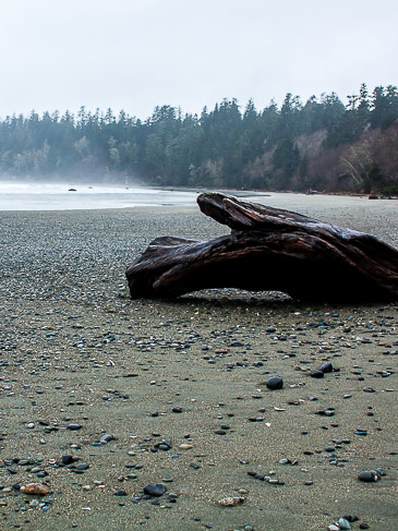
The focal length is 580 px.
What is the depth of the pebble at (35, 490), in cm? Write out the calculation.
Edges: (20, 488), (50, 491)
Actual size: about 15.8 cm
Apparent size = sqrt((50 - 20)^2 + (491 - 488)^2) = 30 px
Distance = focal length * actual size / apparent size = 580 * 15.8 / 30 = 305.5 cm
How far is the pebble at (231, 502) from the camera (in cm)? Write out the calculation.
Edges: (216, 503), (245, 500)
Actual size: about 14.0 cm
Apparent size = sqrt((245 - 216)^2 + (503 - 500)^2) = 29 px
Distance = focal length * actual size / apparent size = 580 * 14.0 / 29 = 280.0 cm
